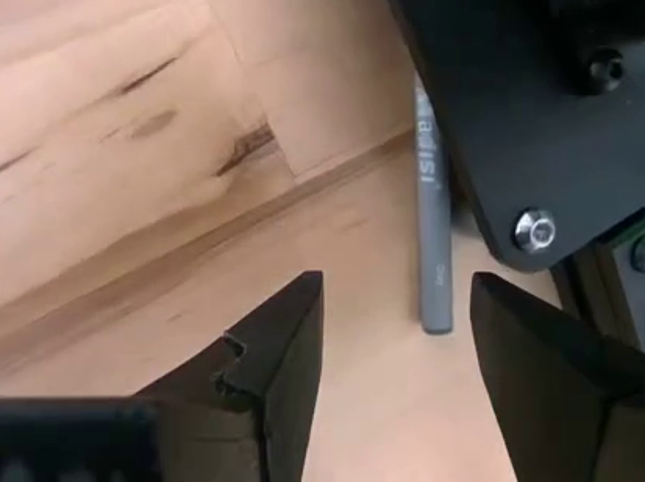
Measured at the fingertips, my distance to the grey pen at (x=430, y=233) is 16 millimetres.
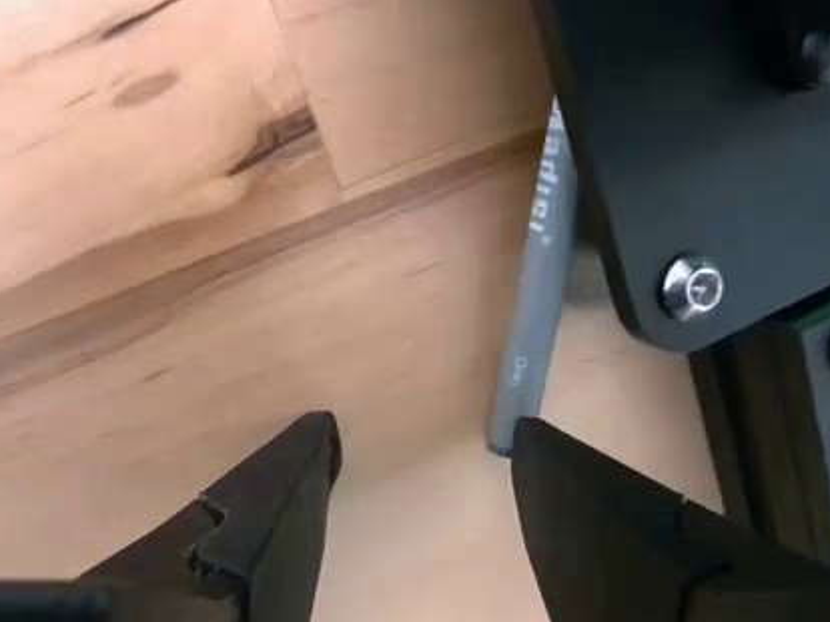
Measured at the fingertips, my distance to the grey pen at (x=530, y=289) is 30 millimetres.
